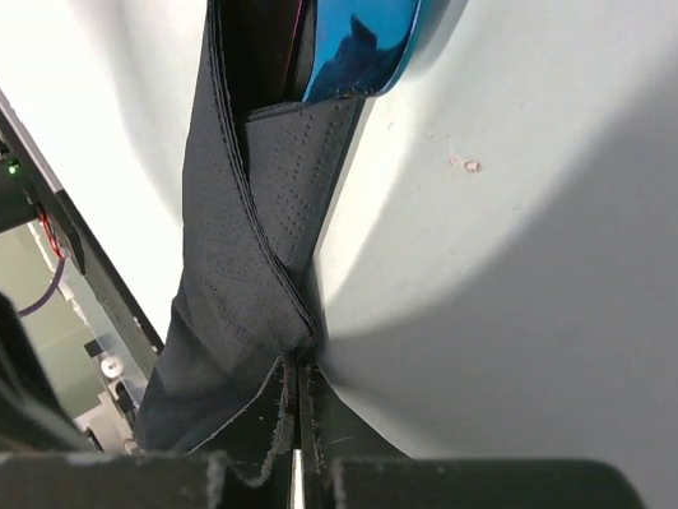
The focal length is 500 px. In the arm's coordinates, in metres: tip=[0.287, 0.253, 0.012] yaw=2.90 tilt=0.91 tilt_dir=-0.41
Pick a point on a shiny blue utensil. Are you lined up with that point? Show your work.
Shiny blue utensil: at (362, 45)
Going straight down, the gripper lands at: (310, 359)
Gap right in the image ≈ 0.026 m
Gap up in the image ≈ 0.095 m
Image right, in the arm's axes = (cos(yaw), sin(yaw)) = (cos(2.90), sin(2.90)) = (-0.971, 0.239)
Image up, in the arm's axes = (-sin(yaw), cos(yaw)) = (-0.239, -0.971)
Move = gap right · image right + gap up · image up = 0.026 · (-0.971, 0.239) + 0.095 · (-0.239, -0.971) = (-0.048, -0.086) m
Goal = tip + move = (0.287, 0.253) + (-0.048, -0.086) = (0.239, 0.167) m
Distance to move = √((-0.048)² + (-0.086)²) = 0.098 m
Lined up (within 0.02 m)? 0.098 ≥ 0.02, so no
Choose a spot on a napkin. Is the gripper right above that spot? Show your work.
Napkin: at (247, 255)
Going straight down, the gripper lands at: (310, 359)
Gap right in the image ≈ -0.012 m
Gap up in the image ≈ 0.038 m
Image right, in the arm's axes = (cos(yaw), sin(yaw)) = (cos(2.90), sin(2.90)) = (-0.971, 0.239)
Image up, in the arm's axes = (-sin(yaw), cos(yaw)) = (-0.239, -0.971)
Move = gap right · image right + gap up · image up = -0.012 · (-0.971, 0.239) + 0.038 · (-0.239, -0.971) = (0.003, -0.040) m
Goal = tip + move = (0.287, 0.253) + (0.003, -0.040) = (0.290, 0.213) m
Distance to move = √(0.003² + (-0.040)²) = 0.040 m
Lined up (within 0.02 m)? 0.040 ≥ 0.02, so no
